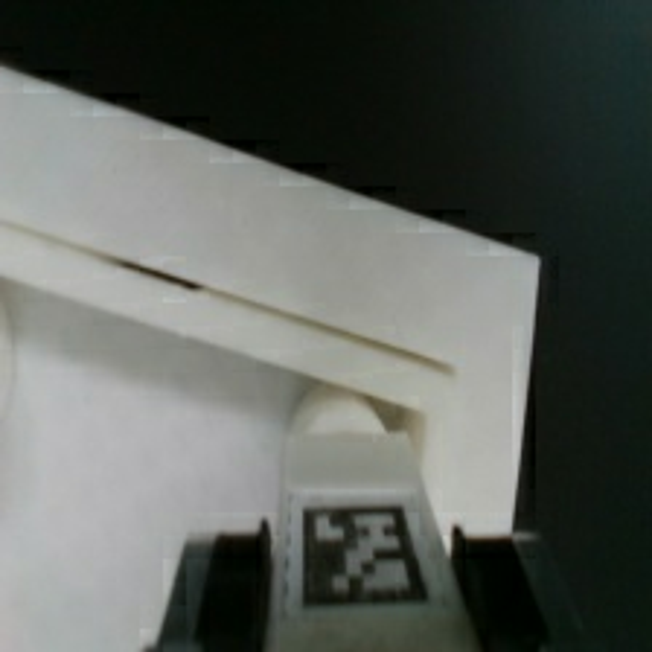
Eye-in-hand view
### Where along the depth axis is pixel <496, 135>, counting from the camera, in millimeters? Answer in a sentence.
In this image, the depth of pixel <496, 135> is roughly 149mm.

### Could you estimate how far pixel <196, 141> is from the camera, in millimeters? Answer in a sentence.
The estimated depth of pixel <196, 141> from the camera is 114mm.

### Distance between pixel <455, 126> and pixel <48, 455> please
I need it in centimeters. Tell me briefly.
Straight-line distance, pixel <455, 126> to pixel <48, 455>: 13.9cm.

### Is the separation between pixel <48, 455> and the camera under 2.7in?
No.

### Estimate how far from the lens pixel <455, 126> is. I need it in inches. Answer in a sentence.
Relative to the camera, pixel <455, 126> sits at a depth of 5.8in.

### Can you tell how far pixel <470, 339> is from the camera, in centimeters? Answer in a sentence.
Looking through the camera, pixel <470, 339> is about 12.4cm away.

